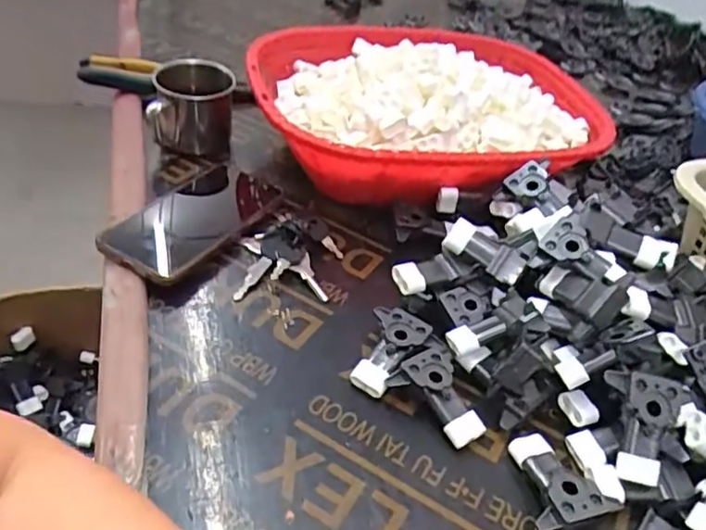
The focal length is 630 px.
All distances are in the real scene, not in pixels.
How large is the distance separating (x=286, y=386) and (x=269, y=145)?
0.294 metres

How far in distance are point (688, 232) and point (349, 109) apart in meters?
0.324

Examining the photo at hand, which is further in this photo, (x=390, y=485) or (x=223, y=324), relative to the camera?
(x=223, y=324)

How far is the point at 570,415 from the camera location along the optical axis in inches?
17.16

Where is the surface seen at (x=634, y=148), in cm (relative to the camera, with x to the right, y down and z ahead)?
(33.5, -13.8, 75.6)

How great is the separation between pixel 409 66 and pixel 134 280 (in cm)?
32.5

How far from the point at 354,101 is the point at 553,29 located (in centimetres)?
55.3

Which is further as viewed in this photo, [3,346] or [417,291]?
[3,346]

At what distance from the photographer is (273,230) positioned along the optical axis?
0.530 meters

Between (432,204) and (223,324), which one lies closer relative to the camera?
(223,324)

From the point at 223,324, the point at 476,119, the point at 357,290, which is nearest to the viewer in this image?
the point at 223,324

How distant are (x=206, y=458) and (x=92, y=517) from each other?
0.322 feet

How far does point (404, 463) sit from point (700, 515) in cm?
17.7

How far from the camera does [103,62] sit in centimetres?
74.0

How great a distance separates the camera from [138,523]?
11.57 inches

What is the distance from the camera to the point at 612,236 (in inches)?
19.37

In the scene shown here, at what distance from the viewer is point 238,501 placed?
37.0 centimetres

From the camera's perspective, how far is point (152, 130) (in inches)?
24.88

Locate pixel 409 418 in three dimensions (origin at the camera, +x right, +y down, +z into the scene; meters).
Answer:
(0.039, 0.104, 0.432)

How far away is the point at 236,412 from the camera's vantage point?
414 mm

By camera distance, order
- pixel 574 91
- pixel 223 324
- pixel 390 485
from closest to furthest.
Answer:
1. pixel 390 485
2. pixel 223 324
3. pixel 574 91

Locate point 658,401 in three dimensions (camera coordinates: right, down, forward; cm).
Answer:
(19.1, 8.6, 39.7)

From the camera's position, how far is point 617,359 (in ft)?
1.378
